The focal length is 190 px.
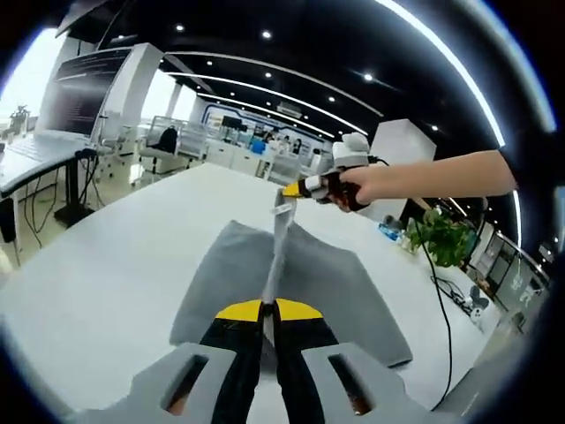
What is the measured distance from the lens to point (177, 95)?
14.319ft

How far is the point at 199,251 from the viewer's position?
30.9 cm

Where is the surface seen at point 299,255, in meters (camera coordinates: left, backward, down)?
(-0.055, -0.417, 0.093)

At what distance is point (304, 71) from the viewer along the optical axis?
3042 millimetres

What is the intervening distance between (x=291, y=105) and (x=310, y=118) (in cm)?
78.9

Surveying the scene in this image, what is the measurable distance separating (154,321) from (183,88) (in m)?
6.602

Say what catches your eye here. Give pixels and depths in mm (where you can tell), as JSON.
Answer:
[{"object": "black cable", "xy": [440, 301]}, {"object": "white table", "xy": [106, 265]}, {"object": "grey towel", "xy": [309, 283], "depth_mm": 331}, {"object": "potted plant", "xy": [441, 234]}, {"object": "monitor", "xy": [84, 88]}, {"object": "bottle", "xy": [391, 230], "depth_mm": 976}]

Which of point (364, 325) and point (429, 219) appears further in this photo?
point (429, 219)

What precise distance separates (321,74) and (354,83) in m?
0.682

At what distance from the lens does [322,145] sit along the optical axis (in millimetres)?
5228

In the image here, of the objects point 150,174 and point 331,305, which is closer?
point 331,305

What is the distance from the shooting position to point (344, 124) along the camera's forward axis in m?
5.047

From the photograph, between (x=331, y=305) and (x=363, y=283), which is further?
(x=363, y=283)

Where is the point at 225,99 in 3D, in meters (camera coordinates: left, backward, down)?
(1.560, -4.911, -3.603)

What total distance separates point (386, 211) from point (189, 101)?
6.328m

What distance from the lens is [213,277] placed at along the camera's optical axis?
0.261 m

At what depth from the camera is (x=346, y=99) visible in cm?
362.3

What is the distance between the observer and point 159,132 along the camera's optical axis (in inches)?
86.44
